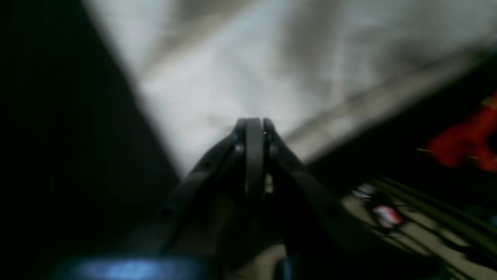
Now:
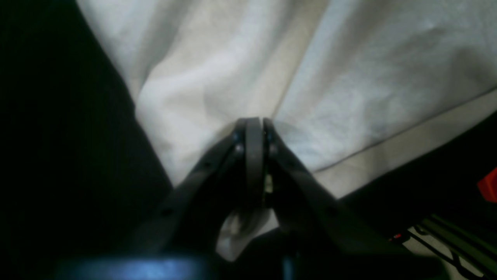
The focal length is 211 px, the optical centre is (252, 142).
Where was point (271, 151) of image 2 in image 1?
on the gripper
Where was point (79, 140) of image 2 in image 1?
[110, 139]
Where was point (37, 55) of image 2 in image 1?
[76, 73]
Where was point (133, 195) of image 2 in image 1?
[154, 182]
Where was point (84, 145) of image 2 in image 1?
[114, 143]
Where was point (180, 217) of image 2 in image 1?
on the gripper
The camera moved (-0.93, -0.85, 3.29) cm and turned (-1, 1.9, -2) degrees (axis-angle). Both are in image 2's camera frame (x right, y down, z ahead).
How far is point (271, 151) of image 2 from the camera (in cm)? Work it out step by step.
In image 1: it moves with the camera, so can't triangulate
Depth by eye ≈ 9.5 cm
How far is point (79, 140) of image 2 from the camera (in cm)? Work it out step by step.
In image 1: (110, 139)
Lens distortion: small
With the camera's turn undone = (110, 139) rotated by (1, -1.9, 2) degrees = (100, 130)
Shift in x = 100 - 79 = 21 px
Pixels from centre = 100 - 252 = -152 px
Depth = (focal length * move right - pixels from centre * move ahead) / shift = (211 * (-0.93) - (-152) * 3.29) / 21 = (-196.23 - (-500.08)) / 21 = 303.85 / 21 = 14.5 cm
